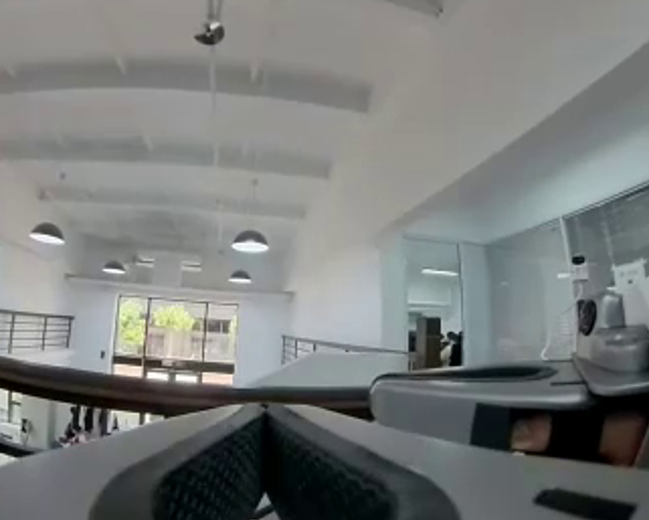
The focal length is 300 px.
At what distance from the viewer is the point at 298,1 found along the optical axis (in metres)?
2.208

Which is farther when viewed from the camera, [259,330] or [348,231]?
[259,330]

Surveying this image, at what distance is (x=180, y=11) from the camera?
2.142m

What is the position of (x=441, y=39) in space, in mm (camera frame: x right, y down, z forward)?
(1070, -1858, 2280)

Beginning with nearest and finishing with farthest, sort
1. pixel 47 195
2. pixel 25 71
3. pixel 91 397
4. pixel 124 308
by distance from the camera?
1. pixel 91 397
2. pixel 25 71
3. pixel 47 195
4. pixel 124 308

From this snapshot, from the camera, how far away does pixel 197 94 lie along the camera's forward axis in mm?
3175

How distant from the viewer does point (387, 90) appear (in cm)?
327.2

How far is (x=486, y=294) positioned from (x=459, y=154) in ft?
8.921

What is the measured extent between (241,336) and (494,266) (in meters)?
4.705

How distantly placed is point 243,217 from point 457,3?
4816mm

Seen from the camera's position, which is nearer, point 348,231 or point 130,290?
point 348,231

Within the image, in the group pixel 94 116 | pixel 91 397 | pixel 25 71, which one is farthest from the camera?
pixel 94 116

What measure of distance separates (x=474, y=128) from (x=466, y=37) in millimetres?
759

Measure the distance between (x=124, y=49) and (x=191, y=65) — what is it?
2.498 ft

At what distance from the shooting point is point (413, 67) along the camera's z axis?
2.737m

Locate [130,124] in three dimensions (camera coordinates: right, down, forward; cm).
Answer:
(-264.6, -194.3, 350.5)

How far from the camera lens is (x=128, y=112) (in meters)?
3.263

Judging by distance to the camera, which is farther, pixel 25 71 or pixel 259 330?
pixel 259 330

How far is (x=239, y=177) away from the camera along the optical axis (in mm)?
4896

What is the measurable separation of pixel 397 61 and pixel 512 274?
3.016m

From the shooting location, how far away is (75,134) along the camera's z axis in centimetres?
346.0

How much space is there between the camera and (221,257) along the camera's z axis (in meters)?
6.402

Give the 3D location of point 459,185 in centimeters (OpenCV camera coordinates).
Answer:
(108.0, -58.3, 236.1)
